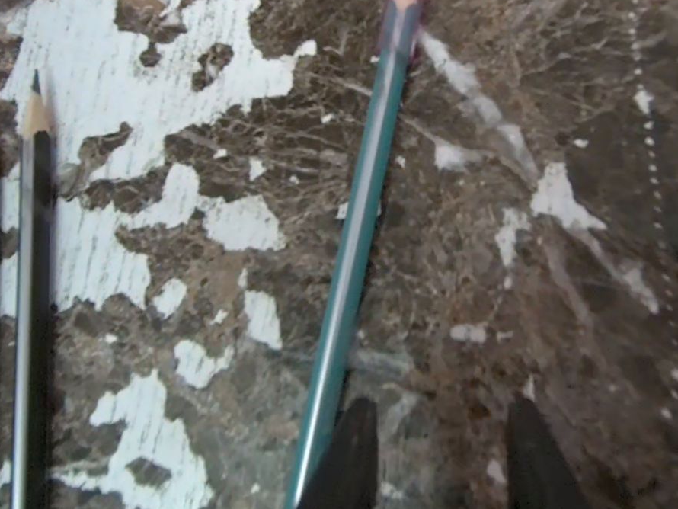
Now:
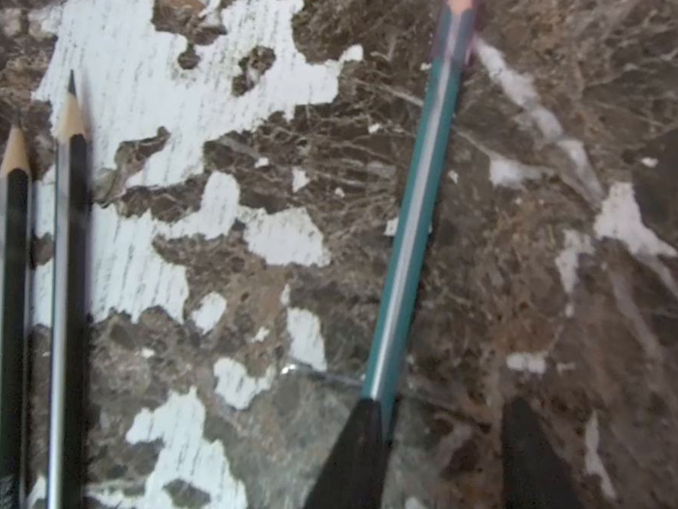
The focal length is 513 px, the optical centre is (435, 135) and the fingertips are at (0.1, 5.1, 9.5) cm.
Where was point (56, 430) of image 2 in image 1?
[21, 416]
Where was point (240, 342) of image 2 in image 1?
[199, 325]
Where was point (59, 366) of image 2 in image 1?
[23, 355]
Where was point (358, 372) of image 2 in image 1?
[312, 349]
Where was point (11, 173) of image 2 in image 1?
out of view
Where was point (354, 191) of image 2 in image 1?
[308, 178]
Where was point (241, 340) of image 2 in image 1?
[201, 323]
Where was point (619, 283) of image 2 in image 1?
[553, 255]
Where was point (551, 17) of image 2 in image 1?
[491, 10]
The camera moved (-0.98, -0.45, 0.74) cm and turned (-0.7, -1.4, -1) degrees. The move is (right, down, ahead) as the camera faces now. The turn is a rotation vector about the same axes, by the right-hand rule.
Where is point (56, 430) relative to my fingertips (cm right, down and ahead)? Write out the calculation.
In image 1: (21, 416)
Lens distortion: small
Corrected for the turn = (21, 416) rotated by (0.7, 1.4, 1) degrees = (39, 396)
Shift in y = 396 - 430 = -34 px
Pixels from centre = 396 - 135 = 261 px
Depth = (focal length · move down - pixels from centre · move ahead) / shift = (513 · (-0.45) - 261 · 0.74) / (-34) = (-230.85 - 193.14) / (-34) = -423.99 / (-34) = 12.5 cm
Right of the camera ≈ -9.3 cm
Down from the camera ≈ 6.7 cm
From the fingertips = (right, down, depth) - fingertips = (-9.3, 6.7, 12.5) - (0.1, 5.1, 9.5) = (-9.4, 1.6, 3.0) cm
Between the fingers? no
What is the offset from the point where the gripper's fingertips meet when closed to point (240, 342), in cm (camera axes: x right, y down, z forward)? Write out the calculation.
In image 1: (199, 325)
Lens distortion: small
Corrected for the turn = (199, 325) rotated by (0.7, 1.4, 1) degrees = (212, 312)
Shift in y = 312 - 342 = -30 px
Pixels from centre = 312 - 135 = 177 px
Depth = (focal length · move down - pixels from centre · move ahead) / shift = (513 · (-0.45) - 177 · 0.74) / (-30) = (-230.85 - 130.98) / (-30) = -361.83 / (-30) = 12.1 cm
Right of the camera ≈ -4.6 cm
Down from the camera ≈ 4.6 cm
From the fingertips = (right, down, depth) - fingertips = (-4.6, 4.6, 12.1) - (0.1, 5.1, 9.5) = (-4.7, -0.5, 2.6) cm
Between the fingers? no
